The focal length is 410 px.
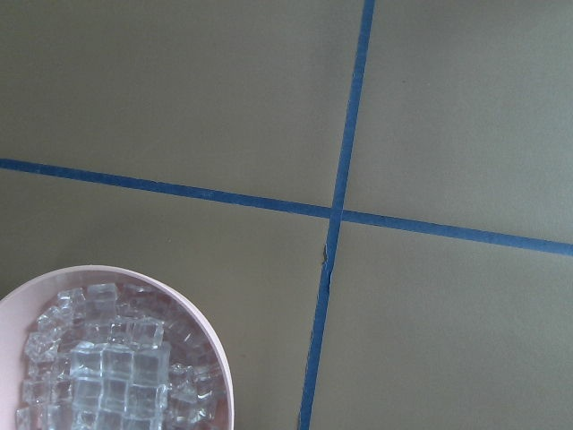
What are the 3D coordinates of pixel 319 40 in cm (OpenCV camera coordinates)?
(3.0, -16.6, 39.7)

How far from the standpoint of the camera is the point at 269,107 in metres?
0.394

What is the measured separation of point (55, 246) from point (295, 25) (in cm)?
31.3

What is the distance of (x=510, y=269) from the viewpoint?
0.369 meters

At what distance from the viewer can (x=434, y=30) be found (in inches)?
15.38

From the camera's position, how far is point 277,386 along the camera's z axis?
37.2 centimetres

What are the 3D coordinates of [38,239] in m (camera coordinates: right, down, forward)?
(-0.240, 0.025, 0.397)

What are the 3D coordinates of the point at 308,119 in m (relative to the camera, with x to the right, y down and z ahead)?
(0.020, -0.089, 0.391)

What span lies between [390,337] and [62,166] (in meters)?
0.350

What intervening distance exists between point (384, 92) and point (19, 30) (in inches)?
14.60

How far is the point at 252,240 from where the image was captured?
0.384m

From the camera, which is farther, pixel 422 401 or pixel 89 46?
pixel 89 46

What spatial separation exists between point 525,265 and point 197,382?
299 mm

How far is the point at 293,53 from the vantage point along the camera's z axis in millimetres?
397

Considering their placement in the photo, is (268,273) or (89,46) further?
(89,46)

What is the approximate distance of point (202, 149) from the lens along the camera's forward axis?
15.54 inches

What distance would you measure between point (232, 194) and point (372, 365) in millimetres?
201

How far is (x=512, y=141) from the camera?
37.8 centimetres

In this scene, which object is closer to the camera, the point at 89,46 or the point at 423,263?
the point at 423,263

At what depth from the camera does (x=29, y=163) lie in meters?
0.404

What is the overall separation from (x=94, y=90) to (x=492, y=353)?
0.445 m
